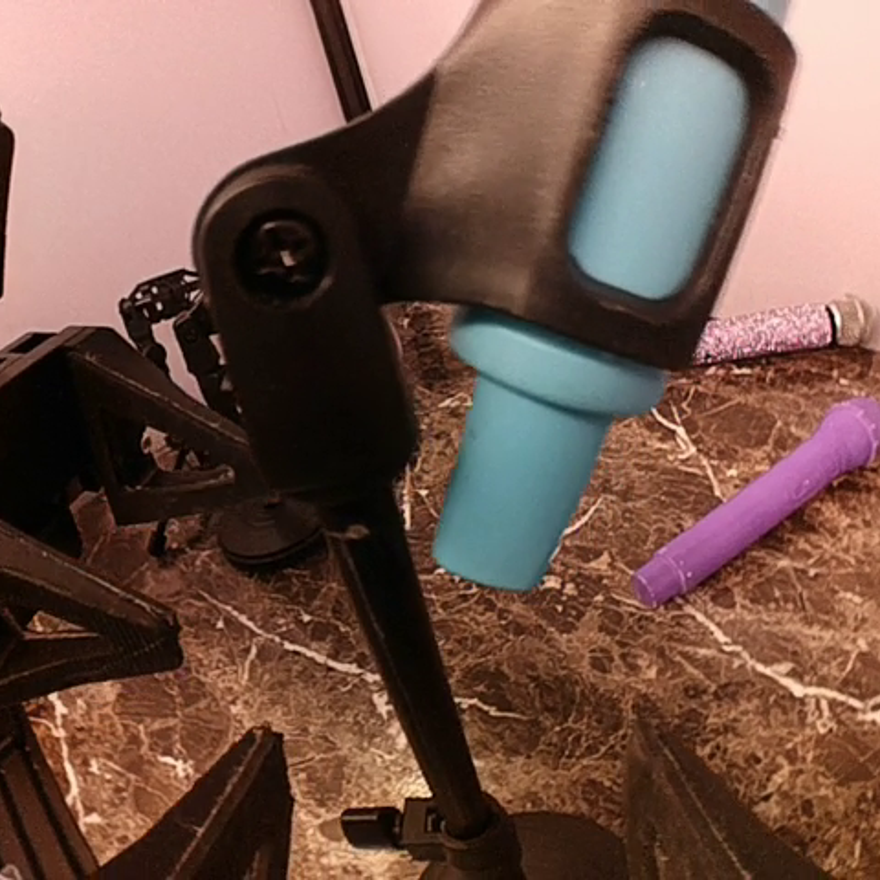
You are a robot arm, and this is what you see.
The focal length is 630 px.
**Counting objects from the left edge of the photo, would the purple microphone near (849, 439) be counted before the blue microphone near (549, 402)?**
no

**If the blue microphone near (549, 402) were turned to face the purple microphone near (849, 439), would it be facing to the left or right in the photo?**
right

**In a depth visualization where nearer surfaces are drawn brighter, which would appear darker, the purple microphone near (849, 439) or the blue microphone near (549, 402)?**
the purple microphone

